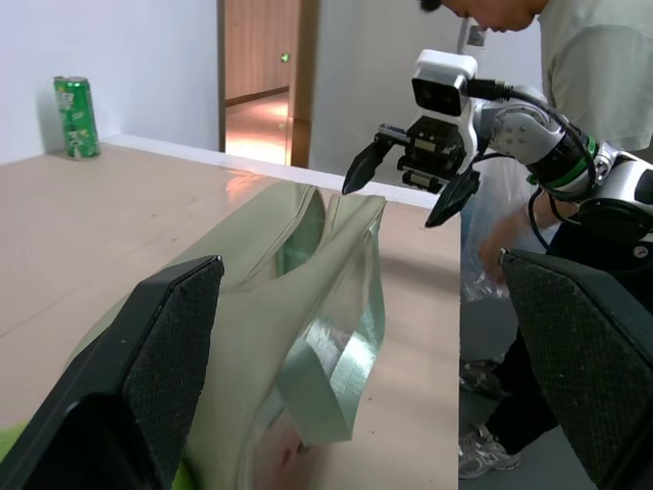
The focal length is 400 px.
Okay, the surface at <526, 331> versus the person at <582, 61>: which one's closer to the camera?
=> The surface at <526, 331>
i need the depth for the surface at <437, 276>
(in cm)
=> Approx. 50.5 cm
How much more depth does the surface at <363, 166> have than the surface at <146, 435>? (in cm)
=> Approx. 32.3 cm
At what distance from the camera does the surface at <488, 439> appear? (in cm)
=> Approx. 106.1 cm
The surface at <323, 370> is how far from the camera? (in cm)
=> Approx. 19.5 cm
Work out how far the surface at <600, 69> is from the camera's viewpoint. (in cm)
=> Approx. 55.1 cm
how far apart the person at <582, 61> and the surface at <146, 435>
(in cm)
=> Approx. 72.6 cm
